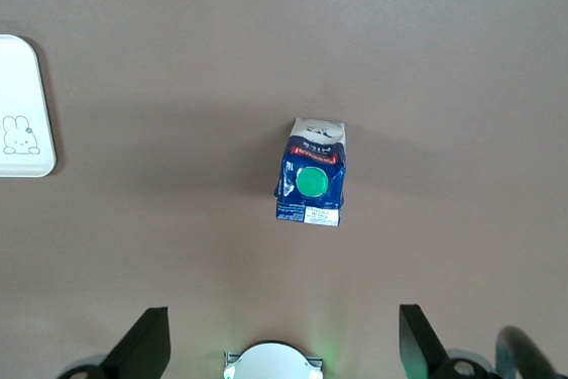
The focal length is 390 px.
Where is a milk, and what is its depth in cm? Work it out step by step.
Position in the image: (311, 186)
Edge pixels: (280, 167), (344, 175)
Span in the image = sqrt((344 - 280)^2 + (175 - 167)^2) = 64 px
Real span ≈ 7.1 cm
Distance = focal length * real span / span in the image = 390 * 7.1 / 64 = 43.3 cm
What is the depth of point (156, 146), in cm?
62.3
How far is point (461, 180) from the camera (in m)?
0.624
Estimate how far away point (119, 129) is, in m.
0.616
